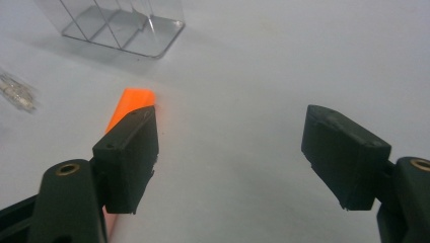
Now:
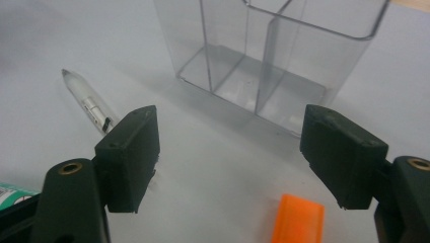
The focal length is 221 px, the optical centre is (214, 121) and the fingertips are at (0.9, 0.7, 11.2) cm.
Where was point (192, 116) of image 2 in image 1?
[72, 61]
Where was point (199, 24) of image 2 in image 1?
out of view
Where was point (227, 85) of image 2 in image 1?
[102, 34]
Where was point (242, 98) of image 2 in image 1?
[114, 41]
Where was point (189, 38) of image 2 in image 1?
out of view
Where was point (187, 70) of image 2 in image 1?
[70, 29]
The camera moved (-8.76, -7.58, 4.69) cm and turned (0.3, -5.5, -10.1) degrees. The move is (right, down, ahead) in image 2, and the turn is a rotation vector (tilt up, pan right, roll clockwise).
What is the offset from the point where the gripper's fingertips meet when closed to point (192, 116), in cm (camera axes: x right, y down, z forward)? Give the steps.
Same point in image 1: (72, 61)
Lens distortion: small
Corrected for the turn = (72, 61) rotated by (-0.3, 5.5, 10.1) degrees = (112, 44)
Disparity in x = 112 − 192 = -80 px
Pixels from centre = 112 − 214 = -102 px
Depth = (focal length × move right − pixels from centre × move ahead) ÷ disparity = (221 × (-8.76) − (-102) × 4.69) ÷ (-80) = (-1935.96 − (-478.38)) ÷ (-80) = -1457.58 ÷ (-80) = 18.2 cm
Right of the camera = (x − centre x) × depth ÷ focal length = (192 − 214) × 18.2 ÷ 221 = -1.8 cm
Down from the camera = (y − centre y) × depth ÷ focal length = (116 − 121) × 18.2 ÷ 221 = -0.4 cm
From the fingertips = (right, down, depth) − fingertips = (-1.8, -0.4, 18.2) − (0.9, 0.7, 11.2) = (-2.7, -1.1, 7.0) cm
Is that point where the fingertips would close? no
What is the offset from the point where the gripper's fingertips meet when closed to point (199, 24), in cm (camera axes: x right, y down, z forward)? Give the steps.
Same point in image 1: out of view, so can't triangulate
Depth by eye ≈ 13.4 cm
Right of the camera = (x − centre x) × depth ÷ focal length = (199 − 214) × 13.4 ÷ 221 = -0.9 cm
Down from the camera = (y − centre y) × depth ÷ focal length = (24 − 121) × 13.4 ÷ 221 = -5.9 cm
From the fingertips = (right, down, depth) − fingertips = (-0.9, -5.9, 13.4) − (0.9, 0.7, 11.2) = (-1.8, -6.6, 2.2) cm
Is that point where the fingertips would close? no
